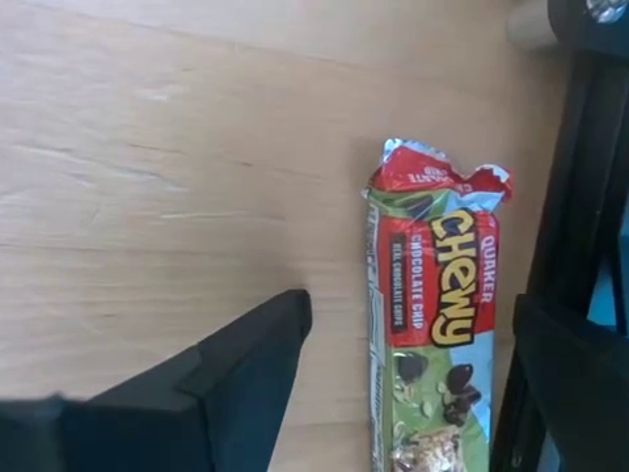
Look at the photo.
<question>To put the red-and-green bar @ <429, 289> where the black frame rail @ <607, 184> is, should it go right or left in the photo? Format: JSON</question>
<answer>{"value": "right"}</answer>
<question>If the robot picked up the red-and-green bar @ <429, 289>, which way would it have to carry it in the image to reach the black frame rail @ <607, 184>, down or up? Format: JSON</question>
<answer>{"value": "up"}</answer>
